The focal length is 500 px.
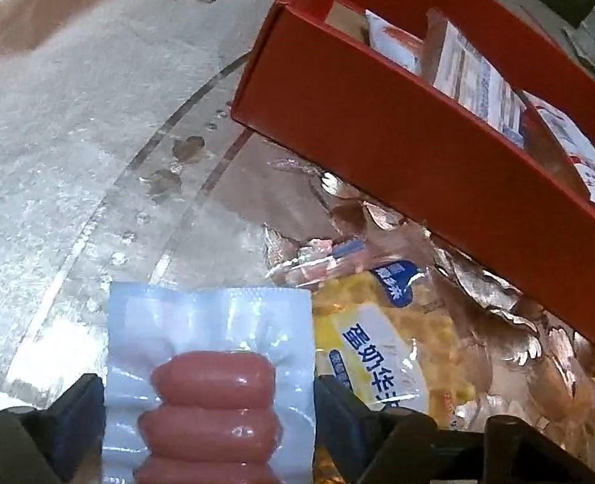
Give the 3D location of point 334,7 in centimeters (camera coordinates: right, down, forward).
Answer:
(3.3, -17.0, 33.5)

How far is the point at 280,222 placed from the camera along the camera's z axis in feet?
0.710

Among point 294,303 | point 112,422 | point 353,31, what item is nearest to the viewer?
point 112,422

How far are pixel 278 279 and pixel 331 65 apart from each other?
90 mm

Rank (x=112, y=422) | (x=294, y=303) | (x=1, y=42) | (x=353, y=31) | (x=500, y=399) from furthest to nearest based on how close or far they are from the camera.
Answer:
(x=353, y=31) → (x=500, y=399) → (x=1, y=42) → (x=294, y=303) → (x=112, y=422)

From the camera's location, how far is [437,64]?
264 mm

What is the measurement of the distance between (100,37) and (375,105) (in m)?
0.145

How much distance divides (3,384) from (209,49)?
199 millimetres

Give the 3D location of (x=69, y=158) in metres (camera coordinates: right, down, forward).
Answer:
(-0.093, -0.036, 0.190)

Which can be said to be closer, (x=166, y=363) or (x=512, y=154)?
(x=166, y=363)

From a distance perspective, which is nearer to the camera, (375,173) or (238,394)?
(238,394)

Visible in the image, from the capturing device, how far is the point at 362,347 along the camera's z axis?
6.48 inches

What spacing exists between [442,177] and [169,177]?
0.122 metres

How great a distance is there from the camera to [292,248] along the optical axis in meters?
0.213

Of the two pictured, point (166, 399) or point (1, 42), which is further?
point (1, 42)

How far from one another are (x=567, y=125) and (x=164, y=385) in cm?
30.7

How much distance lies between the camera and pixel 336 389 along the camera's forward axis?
133 millimetres

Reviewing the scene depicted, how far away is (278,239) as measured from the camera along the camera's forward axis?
21.2 centimetres

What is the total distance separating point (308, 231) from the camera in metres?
0.221

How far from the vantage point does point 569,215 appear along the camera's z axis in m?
0.211

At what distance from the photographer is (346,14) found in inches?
13.19

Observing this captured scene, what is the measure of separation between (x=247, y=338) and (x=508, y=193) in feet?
0.464

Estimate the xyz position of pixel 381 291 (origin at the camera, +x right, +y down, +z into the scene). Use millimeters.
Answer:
(31, 18, 179)
